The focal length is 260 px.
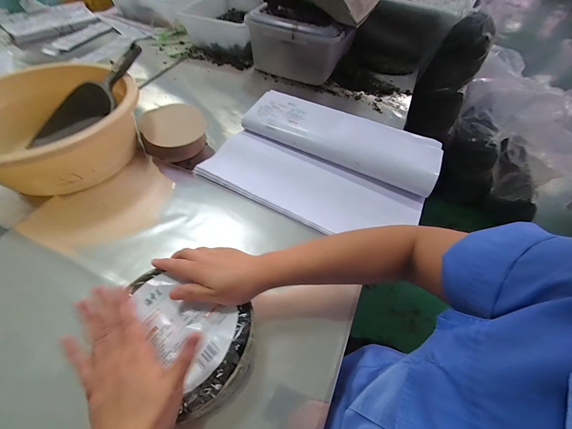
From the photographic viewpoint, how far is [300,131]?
66.5cm

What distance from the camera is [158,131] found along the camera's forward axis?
597 mm

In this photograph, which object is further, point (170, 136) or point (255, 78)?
point (255, 78)

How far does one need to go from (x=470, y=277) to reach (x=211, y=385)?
306 millimetres

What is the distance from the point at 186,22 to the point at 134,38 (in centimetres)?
27.2

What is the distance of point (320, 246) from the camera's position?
35.7 centimetres

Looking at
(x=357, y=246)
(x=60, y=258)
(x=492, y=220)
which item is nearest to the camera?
(x=357, y=246)

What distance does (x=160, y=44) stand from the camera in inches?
40.54

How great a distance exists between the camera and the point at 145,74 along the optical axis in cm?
89.4

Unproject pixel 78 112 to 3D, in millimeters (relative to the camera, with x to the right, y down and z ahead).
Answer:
(-516, -253, 649)

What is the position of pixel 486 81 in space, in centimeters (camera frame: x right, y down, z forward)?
(84.5, -55.7, 109.9)

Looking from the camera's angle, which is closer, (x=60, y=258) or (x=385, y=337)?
(x=60, y=258)

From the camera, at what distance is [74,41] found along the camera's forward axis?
100.6cm

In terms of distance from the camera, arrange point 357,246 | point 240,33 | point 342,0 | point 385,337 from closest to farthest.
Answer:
point 357,246
point 342,0
point 240,33
point 385,337

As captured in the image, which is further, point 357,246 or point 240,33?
point 240,33

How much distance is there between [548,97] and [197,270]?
133.5 centimetres

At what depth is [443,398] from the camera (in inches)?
8.78

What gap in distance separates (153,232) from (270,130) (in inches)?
14.42

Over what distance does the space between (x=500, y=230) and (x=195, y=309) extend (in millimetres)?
378

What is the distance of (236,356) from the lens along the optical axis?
321 mm

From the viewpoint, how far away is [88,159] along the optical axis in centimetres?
51.8

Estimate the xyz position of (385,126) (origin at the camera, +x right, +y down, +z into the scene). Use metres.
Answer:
(0.258, -0.228, 0.680)

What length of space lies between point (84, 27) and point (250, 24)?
734 mm
